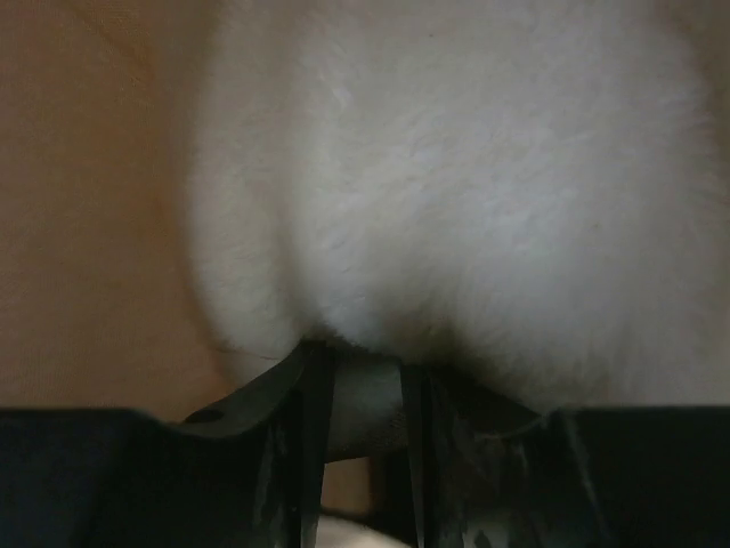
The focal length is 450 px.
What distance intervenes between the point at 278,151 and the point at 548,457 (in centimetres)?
11.5

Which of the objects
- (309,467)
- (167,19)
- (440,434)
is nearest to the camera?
(440,434)

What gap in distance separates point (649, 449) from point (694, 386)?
10.9 cm

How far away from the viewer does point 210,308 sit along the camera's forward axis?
149 millimetres

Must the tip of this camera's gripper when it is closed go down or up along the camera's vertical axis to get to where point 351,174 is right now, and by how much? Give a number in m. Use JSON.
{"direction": "up", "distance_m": 0.048}

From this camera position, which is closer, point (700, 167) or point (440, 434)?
point (440, 434)

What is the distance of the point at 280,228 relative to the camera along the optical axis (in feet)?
0.439

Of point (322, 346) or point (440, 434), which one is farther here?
point (322, 346)

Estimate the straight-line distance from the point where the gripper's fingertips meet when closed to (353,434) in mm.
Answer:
31

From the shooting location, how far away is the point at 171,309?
147mm

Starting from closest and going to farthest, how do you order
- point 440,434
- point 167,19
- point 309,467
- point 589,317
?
point 440,434, point 309,467, point 589,317, point 167,19

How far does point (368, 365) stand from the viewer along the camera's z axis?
13.6cm

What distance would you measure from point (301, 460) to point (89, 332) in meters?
0.086

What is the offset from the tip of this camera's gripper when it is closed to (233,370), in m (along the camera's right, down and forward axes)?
(-0.044, 0.012, 0.001)

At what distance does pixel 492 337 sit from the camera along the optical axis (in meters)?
0.117

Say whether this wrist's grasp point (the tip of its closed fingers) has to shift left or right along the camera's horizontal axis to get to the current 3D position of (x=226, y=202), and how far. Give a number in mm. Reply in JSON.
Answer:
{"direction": "left", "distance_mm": 43}

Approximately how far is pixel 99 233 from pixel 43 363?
0.041 meters

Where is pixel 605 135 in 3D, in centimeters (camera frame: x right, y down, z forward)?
(5.2, -3.2, 9.8)

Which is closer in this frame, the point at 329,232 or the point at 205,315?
the point at 329,232

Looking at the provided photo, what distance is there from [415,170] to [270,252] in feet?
0.168

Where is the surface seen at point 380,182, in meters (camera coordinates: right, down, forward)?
(0.003, -0.026, 0.119)

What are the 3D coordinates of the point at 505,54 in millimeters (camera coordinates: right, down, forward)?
(29, -48, 95)

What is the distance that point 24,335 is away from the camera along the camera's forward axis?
0.116 metres

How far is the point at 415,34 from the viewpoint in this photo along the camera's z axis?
9.8 centimetres

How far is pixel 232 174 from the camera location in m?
0.138

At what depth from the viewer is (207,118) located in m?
0.139
